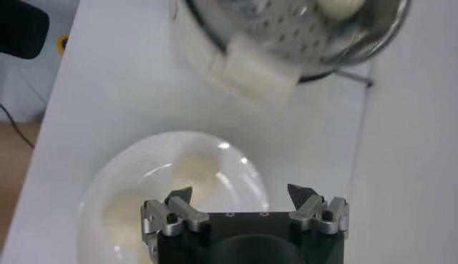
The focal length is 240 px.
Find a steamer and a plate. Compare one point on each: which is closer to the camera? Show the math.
Steamer: at (286, 36), depth ~ 31.4 cm
Plate: at (101, 186), depth ~ 34.6 cm
Compare the depths: 31.4 < 34.6
Closer: steamer
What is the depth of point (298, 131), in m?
0.47
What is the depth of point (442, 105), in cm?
39.1
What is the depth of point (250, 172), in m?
0.41
